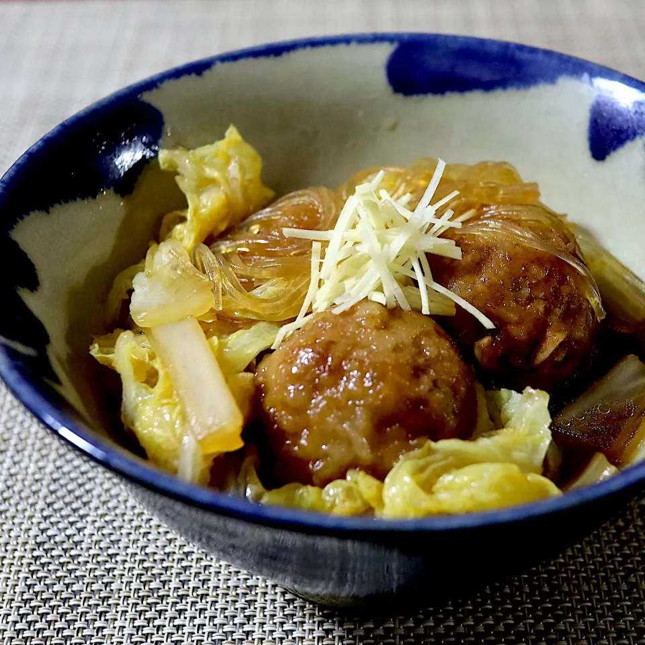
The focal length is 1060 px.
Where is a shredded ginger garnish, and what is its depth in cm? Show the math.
Pixel: (381, 256)
Endpoints: (277, 336), (460, 226)
Size in the image = sqrt((460 - 277)^2 + (336 - 226)^2) = 214 px
Physical size ≈ 5.5 cm
Distance from the camera = focal length * physical size / size in the image = 1060 * 5.5 / 214 = 27.2 cm
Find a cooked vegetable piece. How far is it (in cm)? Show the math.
Pixel: (438, 471)
Endpoints: (250, 498), (548, 447)
Size in the image = sqrt((548 - 250)^2 + (498 - 447)^2) = 302 px
Physical size ≈ 6.9 cm
Distance from the camera = focal length * physical size / size in the image = 1060 * 6.9 / 302 = 24.2 cm
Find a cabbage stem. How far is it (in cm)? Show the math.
Pixel: (200, 385)
Endpoints: (172, 323), (230, 451)
Size in the image = sqrt((230 - 172)^2 + (451 - 323)^2) = 141 px
Physical size ≈ 3.4 cm
Distance from the camera = focal length * physical size / size in the image = 1060 * 3.4 / 141 = 25.6 cm
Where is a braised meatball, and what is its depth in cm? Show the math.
Pixel: (361, 394)
Endpoints: (264, 424), (461, 361)
Size in the image = sqrt((461 - 264)^2 + (424 - 361)^2) = 207 px
Physical size ≈ 4.9 cm
Distance from the camera = focal length * physical size / size in the image = 1060 * 4.9 / 207 = 25.1 cm
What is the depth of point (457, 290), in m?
0.273
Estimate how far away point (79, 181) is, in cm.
29.2
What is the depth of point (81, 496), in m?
0.302
